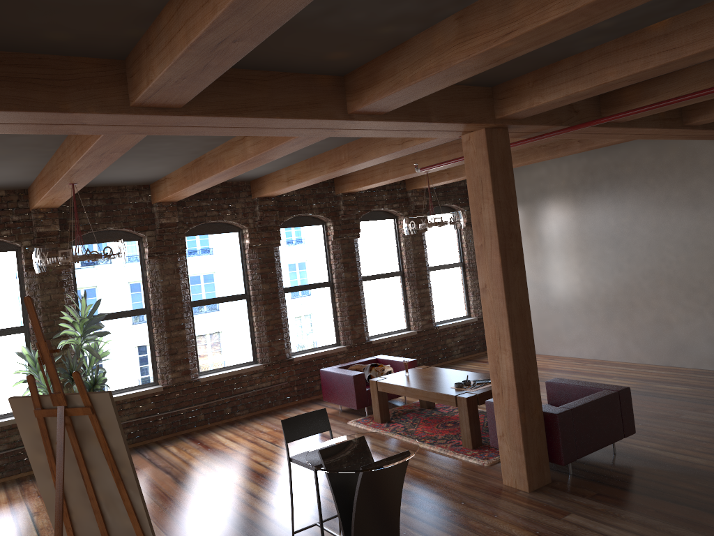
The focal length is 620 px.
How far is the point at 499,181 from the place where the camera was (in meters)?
5.26

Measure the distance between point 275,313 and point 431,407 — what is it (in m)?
2.71

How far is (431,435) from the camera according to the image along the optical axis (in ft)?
22.8

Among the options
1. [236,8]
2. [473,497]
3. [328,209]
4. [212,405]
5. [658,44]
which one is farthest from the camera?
[328,209]

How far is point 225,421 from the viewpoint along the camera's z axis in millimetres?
8673

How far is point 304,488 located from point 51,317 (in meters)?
3.93

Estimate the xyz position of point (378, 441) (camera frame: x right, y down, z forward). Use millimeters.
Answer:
(139, 1323, 4049)

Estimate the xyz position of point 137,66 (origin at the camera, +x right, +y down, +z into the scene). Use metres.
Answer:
(-1.17, -0.92, 3.28)

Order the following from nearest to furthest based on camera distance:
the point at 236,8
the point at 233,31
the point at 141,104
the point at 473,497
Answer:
the point at 236,8, the point at 233,31, the point at 141,104, the point at 473,497

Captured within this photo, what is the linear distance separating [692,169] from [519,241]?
4536 mm

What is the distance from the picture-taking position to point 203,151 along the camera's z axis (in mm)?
6411

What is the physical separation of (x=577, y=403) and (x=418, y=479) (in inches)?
63.7

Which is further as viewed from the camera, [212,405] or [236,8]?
[212,405]

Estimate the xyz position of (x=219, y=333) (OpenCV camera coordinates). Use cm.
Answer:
(-199, 136, 892)

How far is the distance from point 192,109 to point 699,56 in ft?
10.3

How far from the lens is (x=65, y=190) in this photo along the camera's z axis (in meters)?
6.25

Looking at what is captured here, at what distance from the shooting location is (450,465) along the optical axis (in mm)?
6016

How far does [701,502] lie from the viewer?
4.63 metres

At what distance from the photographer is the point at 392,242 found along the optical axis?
10.8 m

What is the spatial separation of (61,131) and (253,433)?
17.5ft

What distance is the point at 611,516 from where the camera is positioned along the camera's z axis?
180 inches

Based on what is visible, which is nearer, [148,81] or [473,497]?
[148,81]

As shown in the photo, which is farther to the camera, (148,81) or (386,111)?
(386,111)
